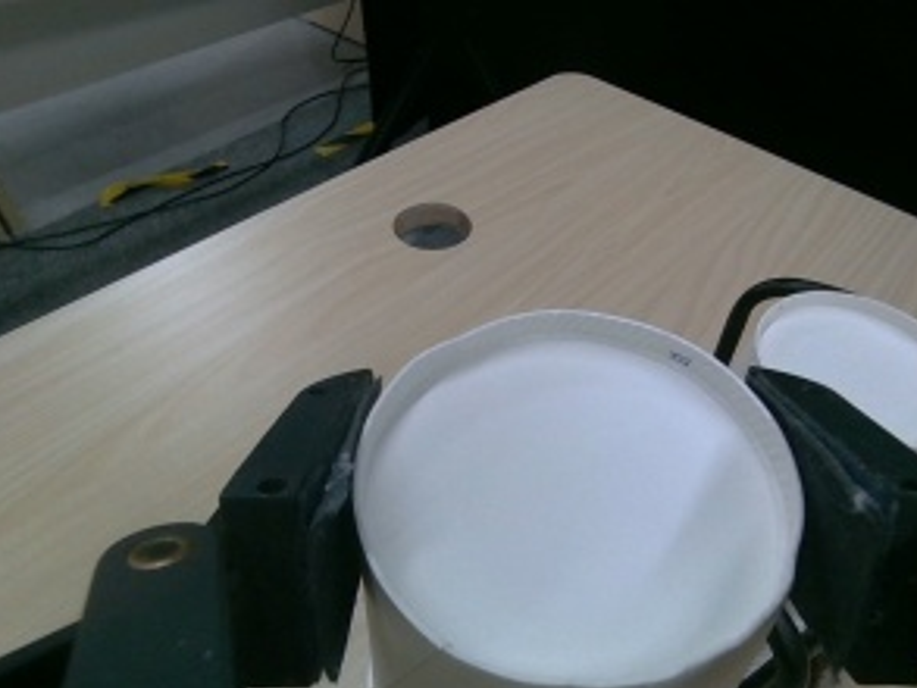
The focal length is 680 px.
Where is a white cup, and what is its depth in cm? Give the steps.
Pixel: (580, 498)
Endpoints: (361, 530), (799, 530)
Span in the image = 799 - 361 = 438 px
Real span ≈ 5.0 cm
Distance from the camera = focal length · real span / span in the image = 680 · 5.0 / 438 = 7.8 cm
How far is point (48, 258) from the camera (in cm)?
135.4
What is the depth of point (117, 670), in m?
0.053
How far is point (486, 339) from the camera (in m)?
0.092
